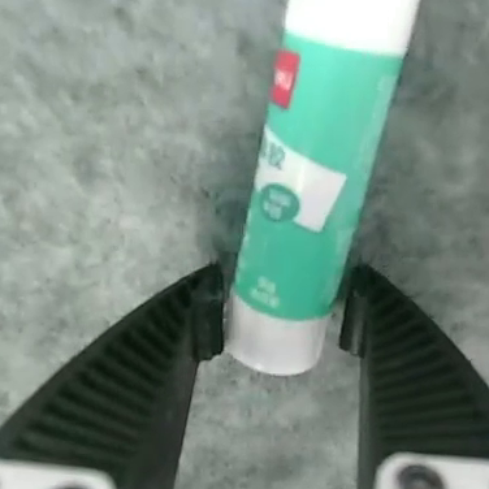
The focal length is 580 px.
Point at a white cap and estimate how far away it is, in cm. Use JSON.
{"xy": [276, 346], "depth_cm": 11.8}
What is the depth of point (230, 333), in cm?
12.1
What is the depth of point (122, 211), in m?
0.122
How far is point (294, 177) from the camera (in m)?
0.101
